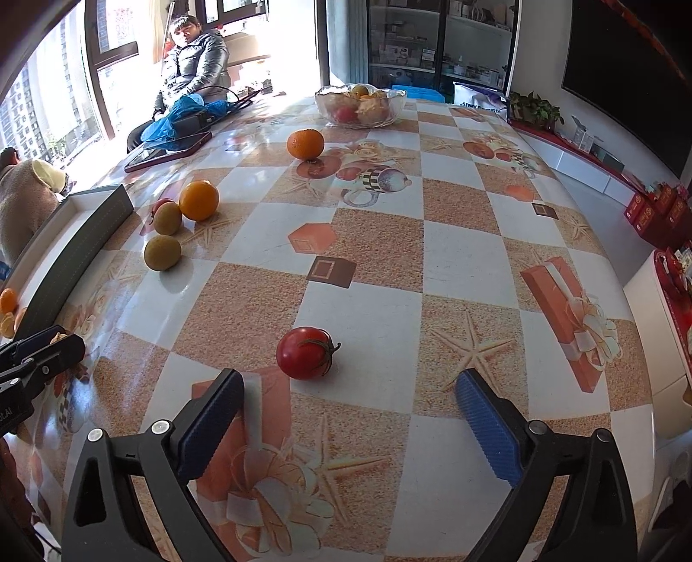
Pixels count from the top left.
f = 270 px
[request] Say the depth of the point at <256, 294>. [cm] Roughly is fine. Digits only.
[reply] 14
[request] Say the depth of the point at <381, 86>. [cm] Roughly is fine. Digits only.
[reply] 134
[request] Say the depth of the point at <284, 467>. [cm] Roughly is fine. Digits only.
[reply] 9
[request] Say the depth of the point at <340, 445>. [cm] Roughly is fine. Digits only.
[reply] 10
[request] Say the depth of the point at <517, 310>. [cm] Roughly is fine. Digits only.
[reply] 13
